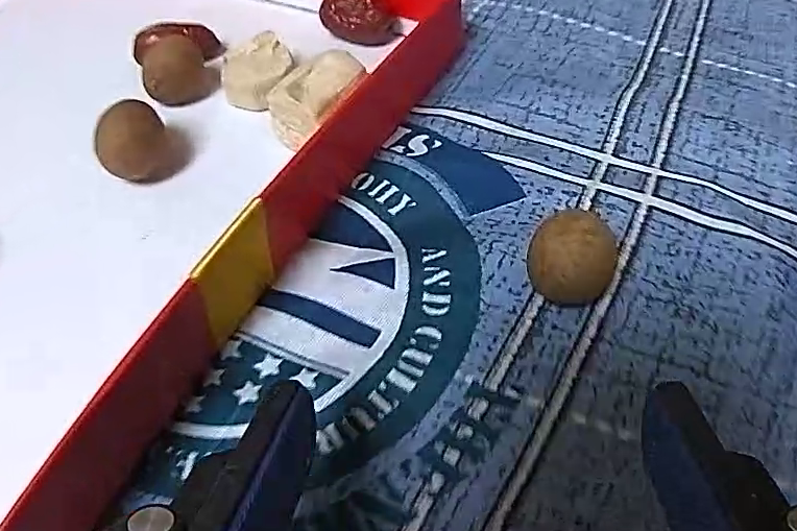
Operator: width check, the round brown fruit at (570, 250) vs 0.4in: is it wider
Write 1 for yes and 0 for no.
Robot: 1
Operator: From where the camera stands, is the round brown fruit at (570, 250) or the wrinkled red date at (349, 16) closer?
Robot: round brown fruit
